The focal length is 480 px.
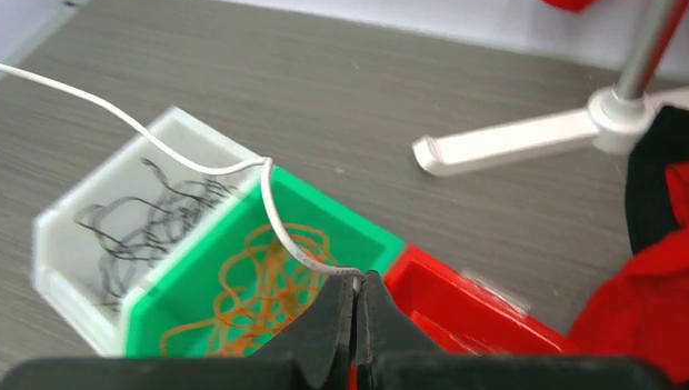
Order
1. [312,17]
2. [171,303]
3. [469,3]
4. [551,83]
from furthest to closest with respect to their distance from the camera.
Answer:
[312,17]
[469,3]
[551,83]
[171,303]

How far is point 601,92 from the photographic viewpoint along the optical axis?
1.417 ft

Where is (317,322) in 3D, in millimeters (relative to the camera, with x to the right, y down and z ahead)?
(-5, 26, 97)

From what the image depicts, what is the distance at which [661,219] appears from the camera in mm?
370

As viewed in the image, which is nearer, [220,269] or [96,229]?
[220,269]

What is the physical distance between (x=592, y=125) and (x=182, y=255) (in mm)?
359

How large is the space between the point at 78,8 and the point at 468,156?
0.591 m

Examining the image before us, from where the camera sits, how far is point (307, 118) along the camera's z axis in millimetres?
502

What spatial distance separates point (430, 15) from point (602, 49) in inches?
7.36

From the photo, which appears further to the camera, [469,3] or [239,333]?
[469,3]

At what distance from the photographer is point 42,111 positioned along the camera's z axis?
0.566m

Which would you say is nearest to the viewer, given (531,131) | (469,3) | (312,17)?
(531,131)

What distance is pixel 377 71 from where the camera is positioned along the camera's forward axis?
1.740ft

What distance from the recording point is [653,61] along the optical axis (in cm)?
36.6

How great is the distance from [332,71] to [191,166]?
0.217 meters

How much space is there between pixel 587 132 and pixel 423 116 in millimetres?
151

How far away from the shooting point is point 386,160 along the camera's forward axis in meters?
0.456

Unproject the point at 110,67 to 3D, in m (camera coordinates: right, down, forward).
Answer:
(-0.282, -0.154, 0.598)

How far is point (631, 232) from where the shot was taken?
0.375 metres

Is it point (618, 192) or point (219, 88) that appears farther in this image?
point (219, 88)

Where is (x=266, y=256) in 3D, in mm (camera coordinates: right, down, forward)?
(-61, 48, 379)

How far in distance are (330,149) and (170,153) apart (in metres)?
0.149

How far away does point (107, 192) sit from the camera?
392mm
